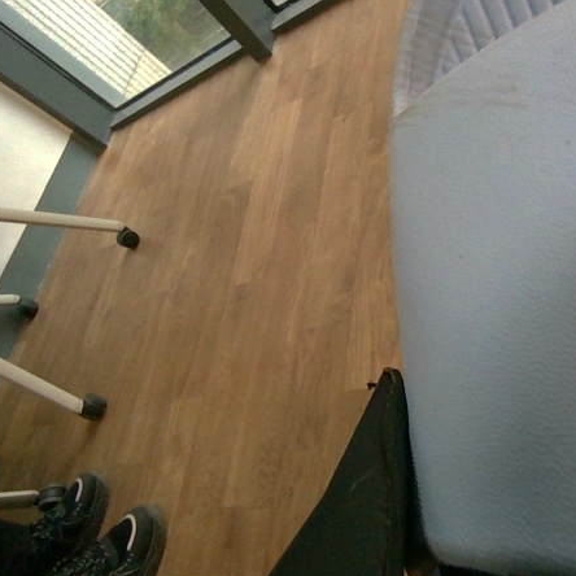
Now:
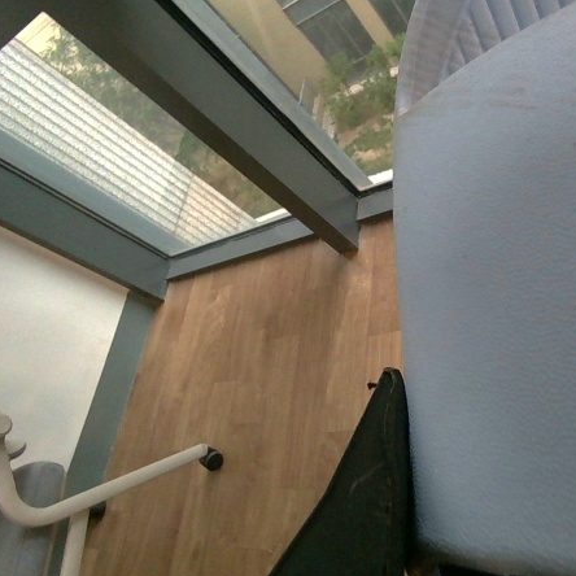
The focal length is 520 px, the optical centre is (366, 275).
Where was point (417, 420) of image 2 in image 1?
on the gripper
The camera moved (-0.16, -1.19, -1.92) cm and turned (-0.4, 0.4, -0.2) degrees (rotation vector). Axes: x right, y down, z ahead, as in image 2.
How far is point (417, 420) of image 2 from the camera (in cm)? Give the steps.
Same point in image 1: it moves with the camera, so can't triangulate
Depth ≈ 7.6 cm
